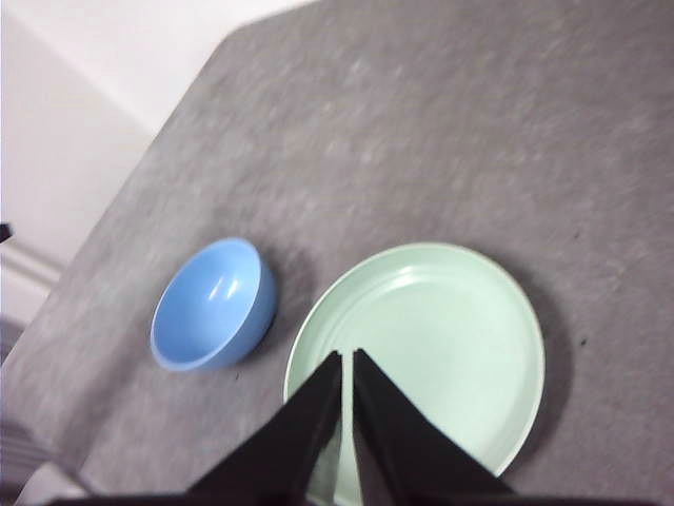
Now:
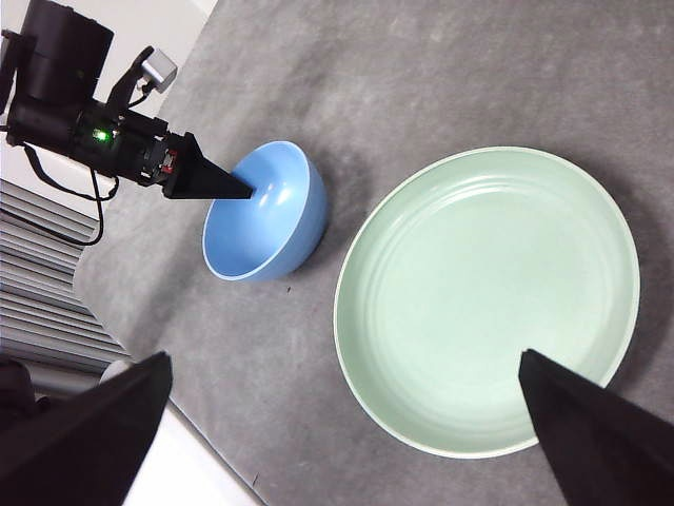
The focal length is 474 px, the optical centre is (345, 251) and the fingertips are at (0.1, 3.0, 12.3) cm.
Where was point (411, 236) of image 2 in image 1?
[353, 321]
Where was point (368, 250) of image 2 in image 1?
[315, 334]
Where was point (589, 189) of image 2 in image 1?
[497, 276]
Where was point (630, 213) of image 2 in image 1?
[531, 295]
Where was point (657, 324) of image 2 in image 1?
[562, 386]
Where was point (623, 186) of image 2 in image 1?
[524, 274]
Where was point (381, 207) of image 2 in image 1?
[325, 296]
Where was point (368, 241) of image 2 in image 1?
[315, 326]
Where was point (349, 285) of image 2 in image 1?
[298, 368]
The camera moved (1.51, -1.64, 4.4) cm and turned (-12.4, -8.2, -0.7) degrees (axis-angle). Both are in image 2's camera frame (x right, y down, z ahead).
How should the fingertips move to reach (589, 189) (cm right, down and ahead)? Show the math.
Match in image 1: (497, 276)
Lens distortion: small
With the camera's turn undone = (497, 276) rotated by (12.4, 8.2, 0.7) degrees = (579, 173)
Shift in y = 173 - 189 = -16 px
Pixels from centre = 173 - 251 = -78 px
Depth = (focal length * move down - pixels from centre * move ahead) / shift = (474 * (-1.64) - (-78) * 4.4) / (-16) = (-777.36 - (-343.2)) / (-16) = -434.16 / (-16) = 27.1 cm
Right of the camera ~ 13.8 cm
Down from the camera ~ -3.6 cm
From the fingertips = (right, down, depth) - fingertips = (13.8, -3.6, 27.1) - (0.1, 3.0, 12.3) = (13.7, -6.6, 14.8) cm
Is that point where the fingertips would close? no
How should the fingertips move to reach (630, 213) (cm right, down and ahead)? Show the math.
Match in image 1: (531, 295)
Lens distortion: small
With the camera's turn undone = (531, 295) rotated by (12.4, 8.2, 0.7) degrees = (615, 194)
Shift in y = 194 - 213 = -19 px
Pixels from centre = 194 - 251 = -57 px
Depth = (focal length * move down - pixels from centre * move ahead) / shift = (474 * (-1.64) - (-57) * 4.4) / (-19) = (-777.36 - (-250.8)) / (-19) = -526.56 / (-19) = 27.7 cm
Right of the camera ~ 16.5 cm
Down from the camera ~ -2.2 cm
From the fingertips = (right, down, depth) - fingertips = (16.5, -2.2, 27.7) - (0.1, 3.0, 12.3) = (16.4, -5.2, 15.4) cm
Is that point where the fingertips would close? no
